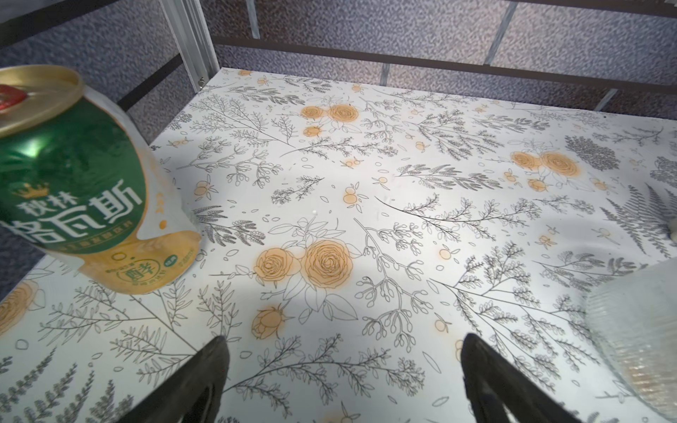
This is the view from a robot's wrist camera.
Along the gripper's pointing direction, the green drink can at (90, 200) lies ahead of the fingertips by 0.031 meters.
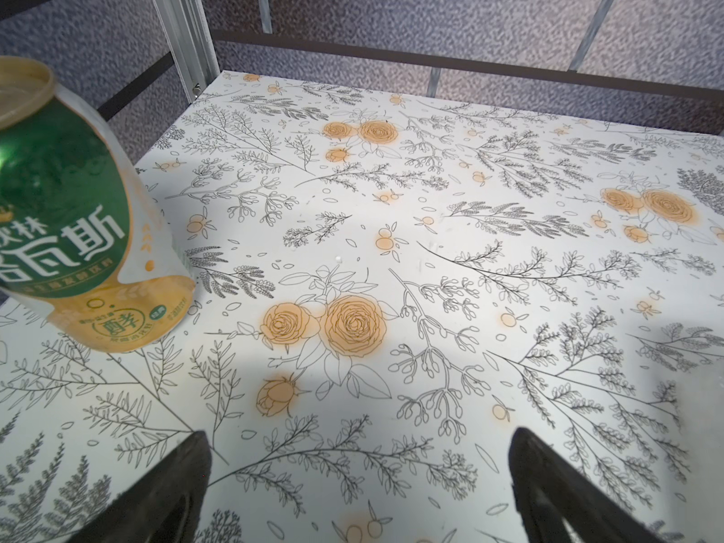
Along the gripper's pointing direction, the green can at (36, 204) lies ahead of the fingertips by 0.032 meters.
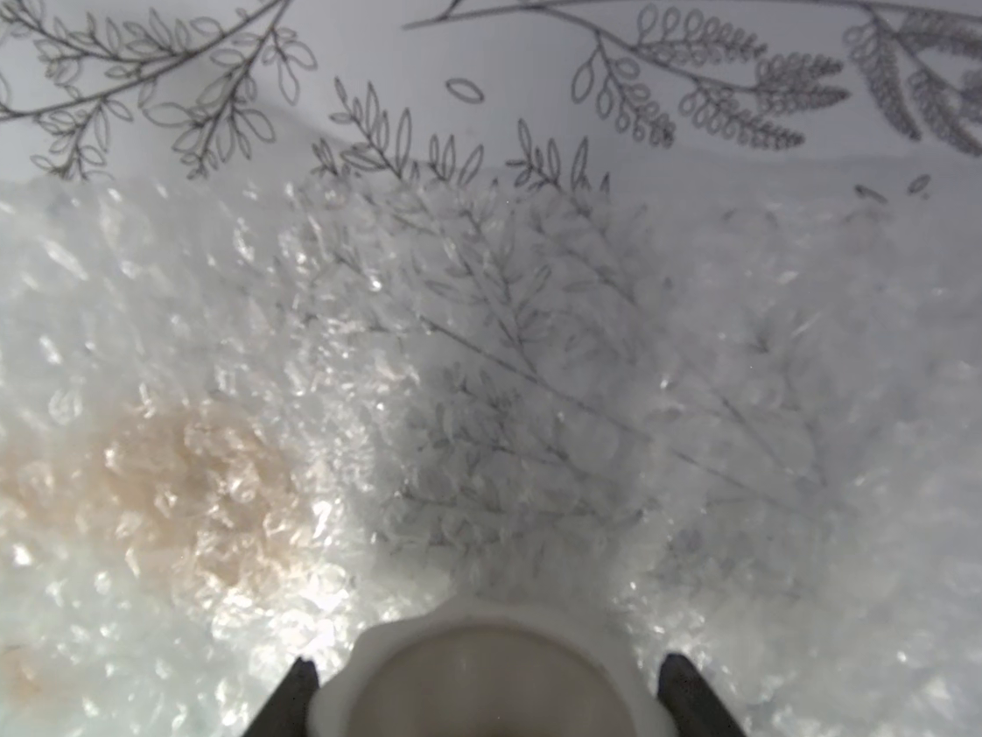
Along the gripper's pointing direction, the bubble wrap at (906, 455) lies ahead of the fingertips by 0.019 meters.
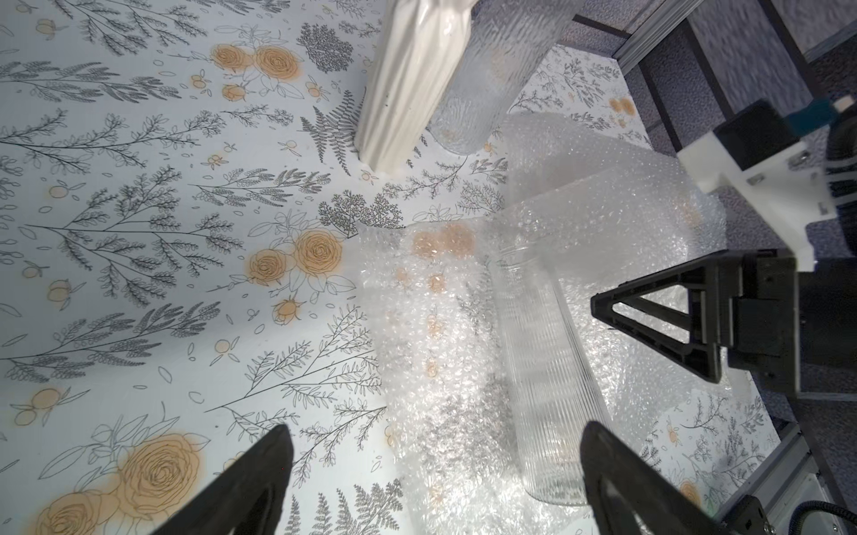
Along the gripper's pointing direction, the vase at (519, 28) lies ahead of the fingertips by 0.239 meters.
